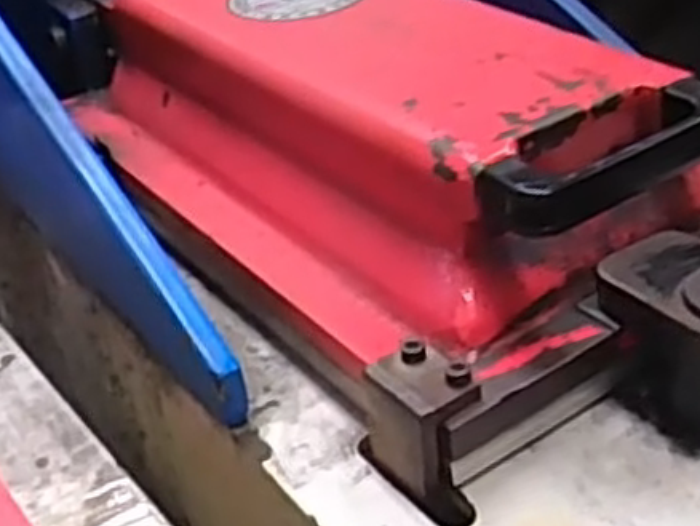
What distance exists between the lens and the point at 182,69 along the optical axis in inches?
29.49

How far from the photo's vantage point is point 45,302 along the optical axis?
86.9cm

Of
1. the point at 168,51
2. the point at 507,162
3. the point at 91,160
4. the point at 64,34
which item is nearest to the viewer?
the point at 507,162

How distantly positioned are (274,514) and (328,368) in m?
0.080

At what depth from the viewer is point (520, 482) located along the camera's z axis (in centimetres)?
53.0

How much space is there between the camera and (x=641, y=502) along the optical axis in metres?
0.502

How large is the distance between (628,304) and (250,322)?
23.3 centimetres

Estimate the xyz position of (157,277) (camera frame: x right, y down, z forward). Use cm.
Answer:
(-10.4, 0.7, 60.5)

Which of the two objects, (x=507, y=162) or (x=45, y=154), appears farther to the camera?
(x=45, y=154)

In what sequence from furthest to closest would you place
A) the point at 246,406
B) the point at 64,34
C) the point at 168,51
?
the point at 64,34 > the point at 168,51 > the point at 246,406

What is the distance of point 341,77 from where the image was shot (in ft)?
2.042

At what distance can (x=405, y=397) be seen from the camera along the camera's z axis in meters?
0.505

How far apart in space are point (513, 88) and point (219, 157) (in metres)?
0.230

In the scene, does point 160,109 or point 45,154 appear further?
point 160,109

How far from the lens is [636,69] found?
594 millimetres

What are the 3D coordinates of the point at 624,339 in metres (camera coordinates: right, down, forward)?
(0.140, 0.039, 0.553)

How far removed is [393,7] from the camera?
0.710 m

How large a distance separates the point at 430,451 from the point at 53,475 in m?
0.202

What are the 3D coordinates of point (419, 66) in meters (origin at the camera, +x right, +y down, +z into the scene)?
(0.040, -0.112, 0.619)

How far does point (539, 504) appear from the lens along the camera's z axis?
51.5 centimetres

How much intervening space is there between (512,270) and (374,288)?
0.080m

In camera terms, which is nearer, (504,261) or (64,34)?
(504,261)

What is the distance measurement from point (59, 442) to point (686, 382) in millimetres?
328
